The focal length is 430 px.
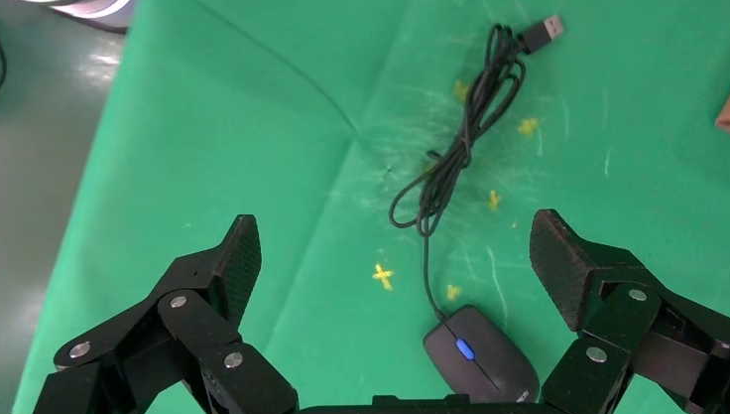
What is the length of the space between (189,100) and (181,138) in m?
0.03

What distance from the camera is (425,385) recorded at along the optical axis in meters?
0.37

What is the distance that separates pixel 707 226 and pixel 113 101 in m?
0.47

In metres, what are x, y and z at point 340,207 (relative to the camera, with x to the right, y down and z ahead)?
(-0.018, 0.001, 0.321)

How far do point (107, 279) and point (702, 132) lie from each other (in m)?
0.47

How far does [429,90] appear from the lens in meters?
0.30

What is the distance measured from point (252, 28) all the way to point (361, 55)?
0.07 m

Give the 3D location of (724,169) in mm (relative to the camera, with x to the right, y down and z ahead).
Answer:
(288, -30, 342)

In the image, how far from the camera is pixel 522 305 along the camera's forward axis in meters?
0.36

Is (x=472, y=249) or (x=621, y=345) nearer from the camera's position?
(x=621, y=345)

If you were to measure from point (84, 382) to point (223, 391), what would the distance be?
0.087ft

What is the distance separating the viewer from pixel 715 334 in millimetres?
89

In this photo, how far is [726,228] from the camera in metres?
0.36

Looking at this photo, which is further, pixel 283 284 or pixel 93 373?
pixel 283 284

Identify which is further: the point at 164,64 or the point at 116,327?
the point at 164,64

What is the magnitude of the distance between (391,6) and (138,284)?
0.887ft

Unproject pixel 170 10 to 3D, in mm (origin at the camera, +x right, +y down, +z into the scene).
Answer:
(-126, -127, 276)

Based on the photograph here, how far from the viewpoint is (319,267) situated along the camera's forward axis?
333 millimetres

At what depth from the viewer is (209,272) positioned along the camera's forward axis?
0.11 m

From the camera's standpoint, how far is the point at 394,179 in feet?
1.05

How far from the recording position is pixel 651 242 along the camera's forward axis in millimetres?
353
